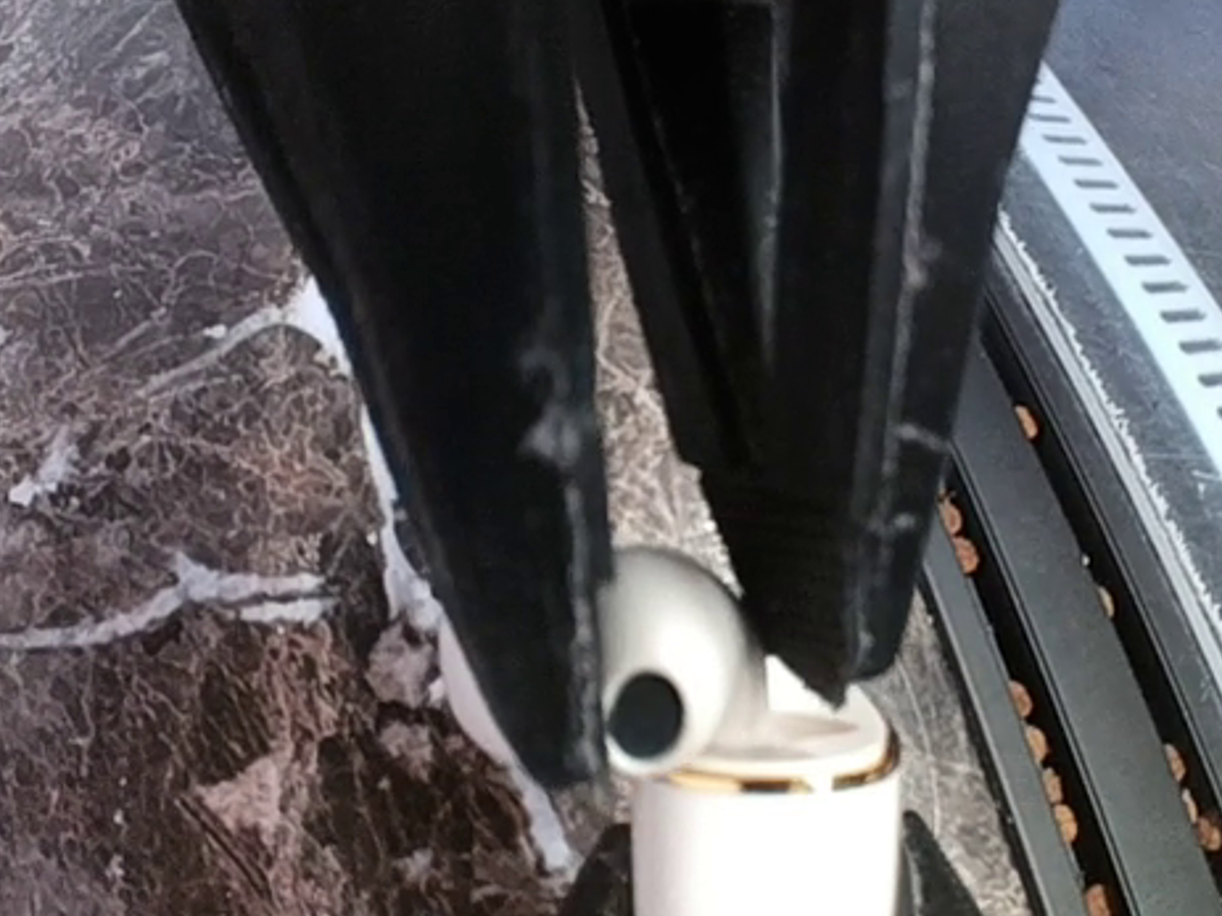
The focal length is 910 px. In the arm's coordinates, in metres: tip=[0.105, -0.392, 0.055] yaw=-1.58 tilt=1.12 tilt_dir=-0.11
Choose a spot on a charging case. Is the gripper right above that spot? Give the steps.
Charging case: pixel (766, 864)
Going straight down, the gripper lands at: (765, 856)
Offset right in the image: about -0.008 m
Offset up in the image: about -0.008 m
Image right, in the arm's axes = (cos(yaw), sin(yaw)) = (cos(-1.58), sin(-1.58)) = (-0.009, -1.000)
Image up, in the arm's axes = (-sin(yaw), cos(yaw)) = (1.000, -0.009)
Move = offset right * image right + offset up * image up = -0.008 * (-0.009, -1.000) + (-0.008) * (1.000, -0.009) = (-0.008, 0.008) m
New position = tip + move = (0.105, -0.392) + (-0.008, 0.008) = (0.097, -0.384) m
Distance to move = sqrt((-0.008)^2 + 0.008^2) = 0.011 m
Lined up (within 0.02 m)? 0.011 < 0.02, so yes
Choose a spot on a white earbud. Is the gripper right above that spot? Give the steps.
White earbud: pixel (671, 663)
Going straight down, the gripper lands at: (765, 856)
Offset right in the image: about -0.016 m
Offset up in the image: about 0.004 m
Image right, in the arm's axes = (cos(yaw), sin(yaw)) = (cos(-1.58), sin(-1.58)) = (-0.009, -1.000)
Image up, in the arm's axes = (-sin(yaw), cos(yaw)) = (1.000, -0.009)
Move = offset right * image right + offset up * image up = -0.016 * (-0.009, -1.000) + 0.004 * (1.000, -0.009) = (0.004, 0.016) m
New position = tip + move = (0.105, -0.392) + (0.004, 0.016) = (0.109, -0.376) m
Distance to move = sqrt(0.004^2 + 0.016^2) = 0.016 m
Lined up (within 0.02 m)? 0.016 < 0.02, so yes
